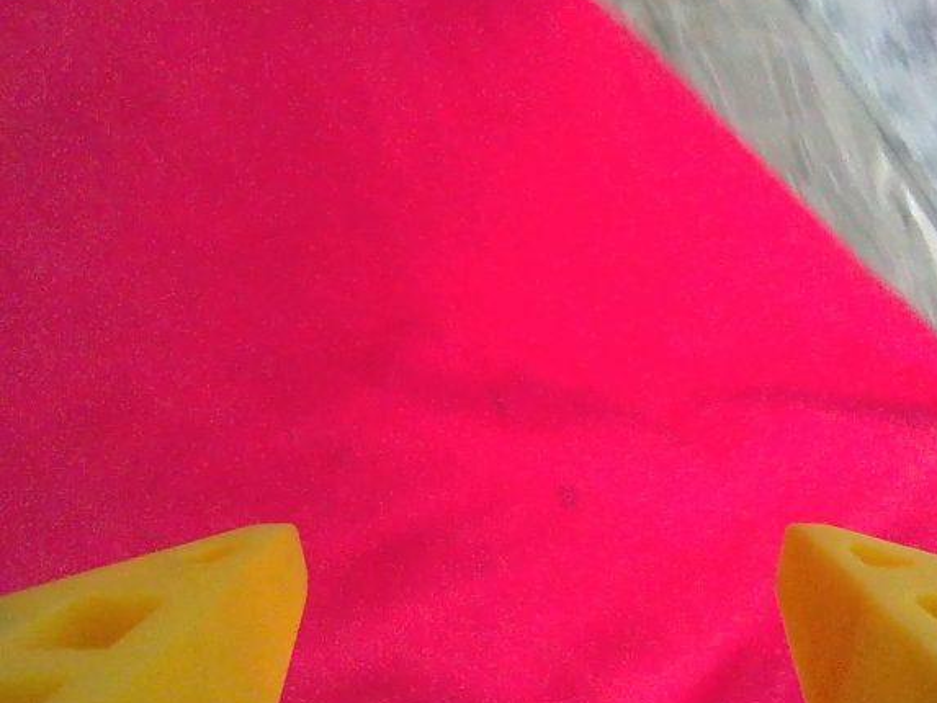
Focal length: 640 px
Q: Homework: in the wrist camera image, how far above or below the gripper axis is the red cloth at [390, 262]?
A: 0.6 centimetres up
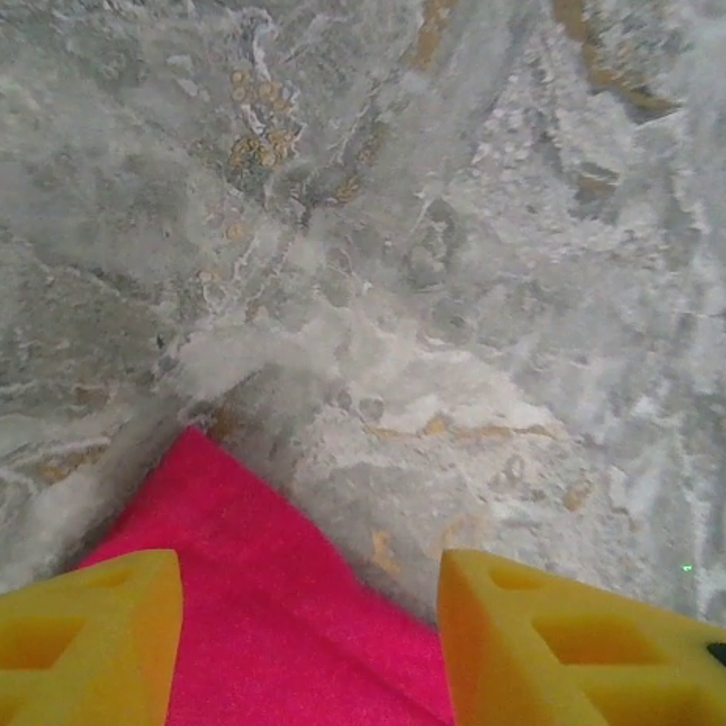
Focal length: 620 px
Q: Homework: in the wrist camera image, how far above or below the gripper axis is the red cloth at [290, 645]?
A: 4.0 centimetres down
